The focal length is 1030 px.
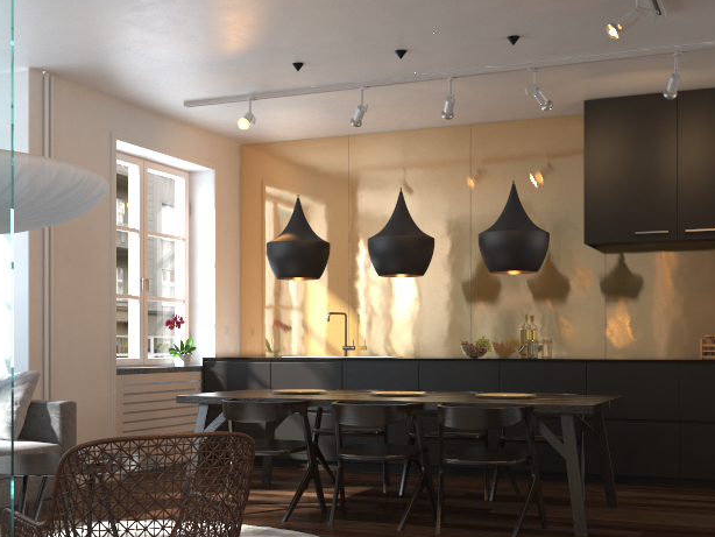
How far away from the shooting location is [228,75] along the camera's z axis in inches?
274

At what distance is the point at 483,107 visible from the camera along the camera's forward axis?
7969 mm

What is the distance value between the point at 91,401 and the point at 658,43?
4.40 meters

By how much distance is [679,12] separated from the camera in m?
5.76

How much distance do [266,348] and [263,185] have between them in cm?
145

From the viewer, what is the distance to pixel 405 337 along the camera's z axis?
8619 millimetres

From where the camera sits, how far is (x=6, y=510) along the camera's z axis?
89.6 inches

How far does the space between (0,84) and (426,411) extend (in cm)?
578

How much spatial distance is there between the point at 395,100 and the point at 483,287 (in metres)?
1.71

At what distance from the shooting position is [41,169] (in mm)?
3597

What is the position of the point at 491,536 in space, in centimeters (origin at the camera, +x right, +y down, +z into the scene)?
(69, 138, 525)

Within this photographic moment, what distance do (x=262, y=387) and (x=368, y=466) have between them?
1.09m

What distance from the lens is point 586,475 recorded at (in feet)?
24.1

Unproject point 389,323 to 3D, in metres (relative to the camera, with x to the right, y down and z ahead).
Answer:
(0.27, 0.46, 8.69)

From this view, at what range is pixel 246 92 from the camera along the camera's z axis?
7.44 m

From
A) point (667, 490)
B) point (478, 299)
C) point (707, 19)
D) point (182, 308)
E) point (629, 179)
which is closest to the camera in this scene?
point (707, 19)

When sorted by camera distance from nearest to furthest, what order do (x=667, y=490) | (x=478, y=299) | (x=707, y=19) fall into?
(x=707, y=19), (x=667, y=490), (x=478, y=299)

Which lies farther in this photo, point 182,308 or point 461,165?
point 182,308

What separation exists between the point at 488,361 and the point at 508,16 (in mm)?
2768

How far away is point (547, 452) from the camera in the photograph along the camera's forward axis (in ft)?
24.3

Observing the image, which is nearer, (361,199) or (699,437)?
(699,437)

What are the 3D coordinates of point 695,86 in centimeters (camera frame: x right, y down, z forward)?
(235, -126, 739)
